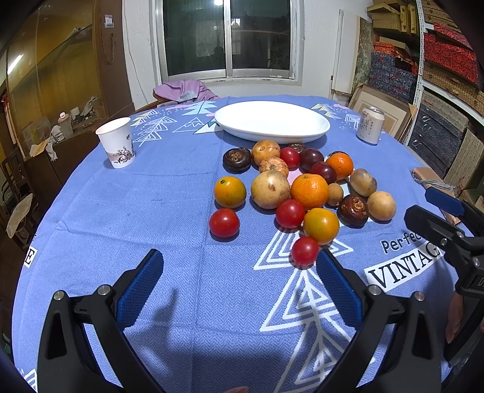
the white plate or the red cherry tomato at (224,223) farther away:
the white plate
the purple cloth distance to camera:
99.5 cm
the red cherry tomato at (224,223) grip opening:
3.0 cm
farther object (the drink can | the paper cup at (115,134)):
the drink can
